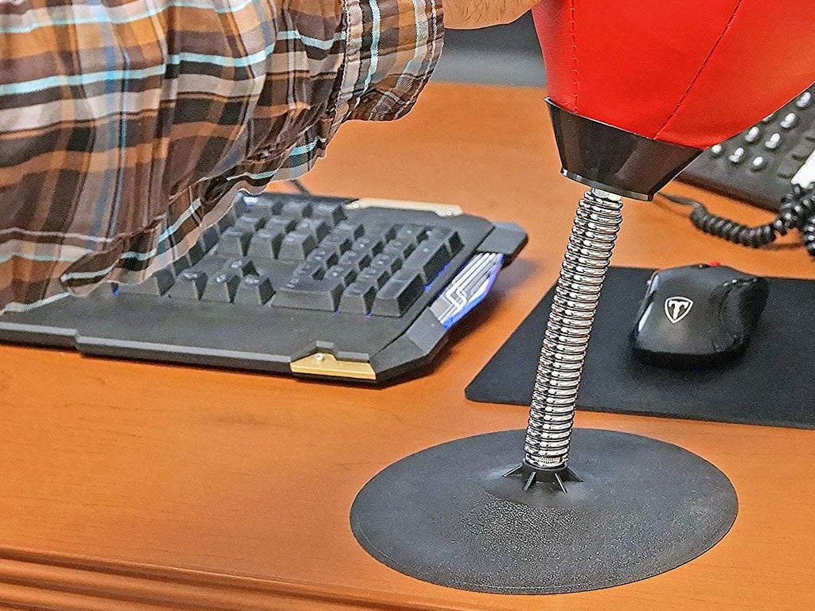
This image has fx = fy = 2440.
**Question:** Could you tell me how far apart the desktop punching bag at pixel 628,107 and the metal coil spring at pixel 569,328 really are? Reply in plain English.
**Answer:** Roughly 10.4 centimeters.

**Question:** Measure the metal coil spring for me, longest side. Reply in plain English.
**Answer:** Best guess, 12.1 centimeters.

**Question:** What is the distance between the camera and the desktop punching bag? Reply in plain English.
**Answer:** Somewhere near 100.1 centimeters.

